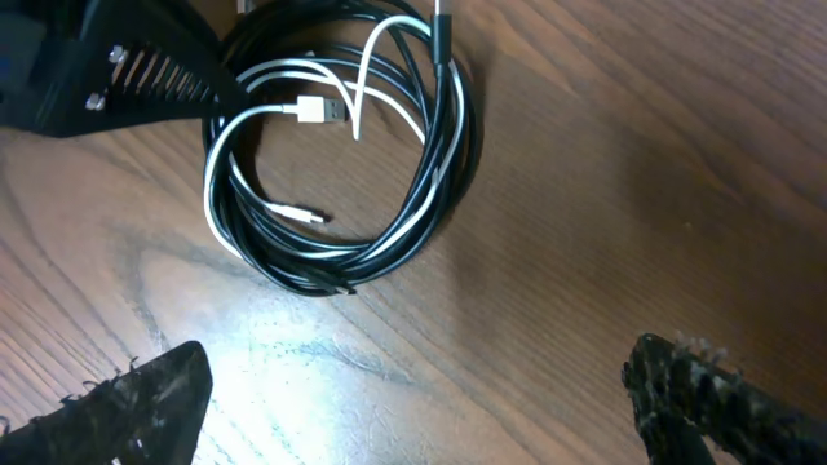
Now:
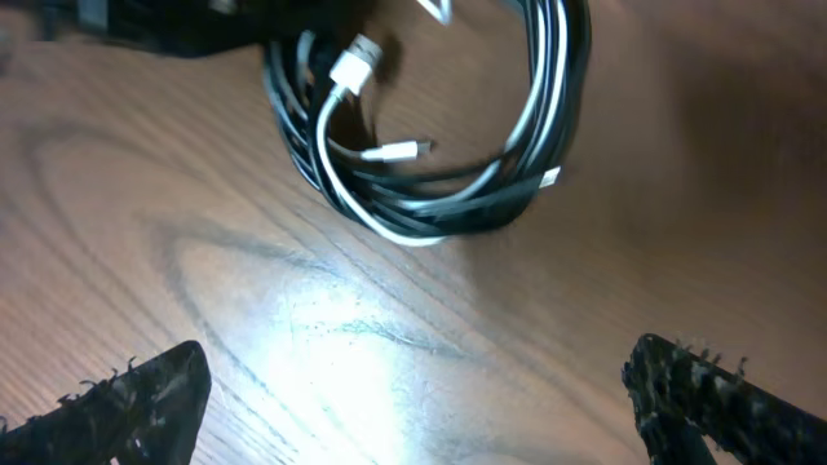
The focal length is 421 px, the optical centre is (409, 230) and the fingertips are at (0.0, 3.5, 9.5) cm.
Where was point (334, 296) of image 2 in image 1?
[295, 318]
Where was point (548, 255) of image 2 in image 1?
[495, 293]
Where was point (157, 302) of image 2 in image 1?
[113, 311]
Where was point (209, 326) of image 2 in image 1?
[166, 338]
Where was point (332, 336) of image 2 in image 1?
[290, 356]
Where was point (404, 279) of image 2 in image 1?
[364, 307]
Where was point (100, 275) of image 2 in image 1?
[55, 279]
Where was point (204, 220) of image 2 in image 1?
[174, 235]
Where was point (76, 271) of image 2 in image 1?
[30, 273]
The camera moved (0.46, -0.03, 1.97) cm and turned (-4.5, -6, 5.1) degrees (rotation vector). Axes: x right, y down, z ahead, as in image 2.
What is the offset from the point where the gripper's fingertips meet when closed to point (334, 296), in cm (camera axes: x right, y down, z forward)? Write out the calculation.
Match in image 1: (295, 318)
Lens distortion: small
Corrected for the turn = (295, 318) rotated by (4.5, 6, -5.1) degrees = (349, 290)
Disparity in x = 349 - 334 = 15 px
Pixels from centre = 349 - 409 = -60 px
Depth = (focal length × move right - pixels from centre × move ahead) / disparity = (421 × 0.46 - (-60) × 1.97) / 15 = (193.66 - (-118.2)) / 15 = 311.86 / 15 = 20.8 cm
Right of the camera = (x - centre x) × depth / focal length = (334 - 409) × 20.8 / 421 = -3.7 cm
Down from the camera = (y - centre y) × depth / focal length = (296 - 230) × 20.8 / 421 = 3.3 cm
Offset = (right, down, depth) - fingertips = (-3.7, 3.3, 20.8) - (0.0, 3.5, 9.5) = (-3.7, -0.2, 11.3) cm
Is that point where the fingertips would close? no
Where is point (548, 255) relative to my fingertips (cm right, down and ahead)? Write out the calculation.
Match in image 1: (495, 293)
Lens distortion: small
Corrected for the turn = (495, 293) rotated by (4.5, 6, -5.1) degrees = (545, 251)
Disparity in y = 251 - 255 = -4 px, too small to triangulate
Depth by eye ≈ 20.0 cm
Right of the camera = (x - centre x) × depth / focal length = (548 - 409) × 20.0 / 421 = 6.6 cm
Down from the camera = (y - centre y) × depth / focal length = (255 - 230) × 20.0 / 421 = 1.2 cm
Offset = (right, down, depth) - fingertips = (6.6, 1.2, 20.0) - (0.0, 3.5, 9.5) = (6.6, -2.3, 10.5) cm
Is that point where the fingertips would close? no
